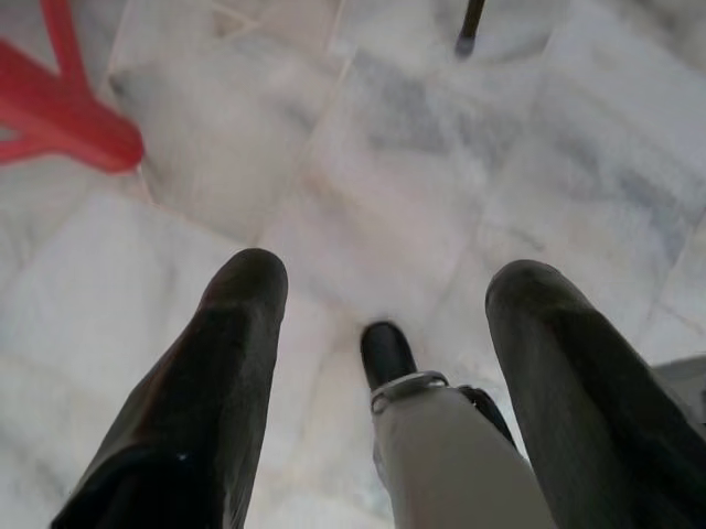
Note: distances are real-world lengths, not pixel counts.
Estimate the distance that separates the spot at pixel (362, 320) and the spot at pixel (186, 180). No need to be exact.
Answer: 331 mm
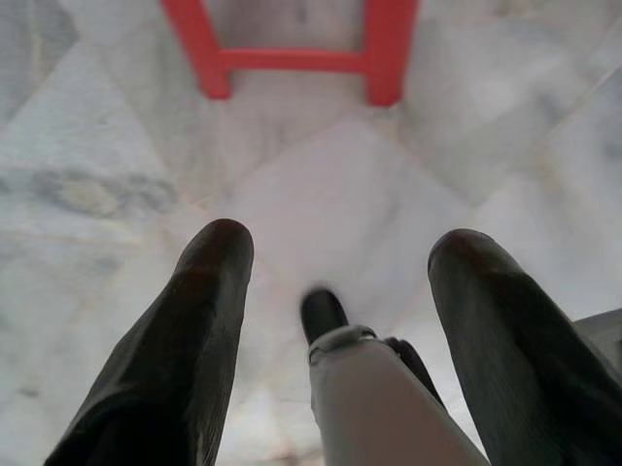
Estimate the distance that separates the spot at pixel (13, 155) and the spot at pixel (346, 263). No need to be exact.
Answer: 599 mm
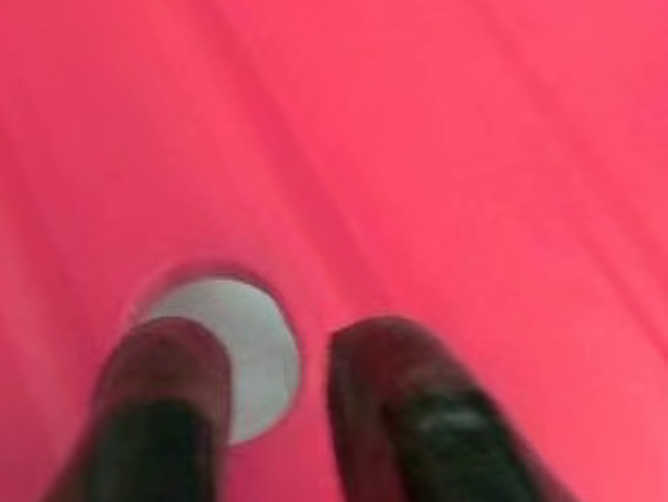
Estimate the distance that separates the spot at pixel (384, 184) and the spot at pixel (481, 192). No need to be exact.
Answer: 17 mm
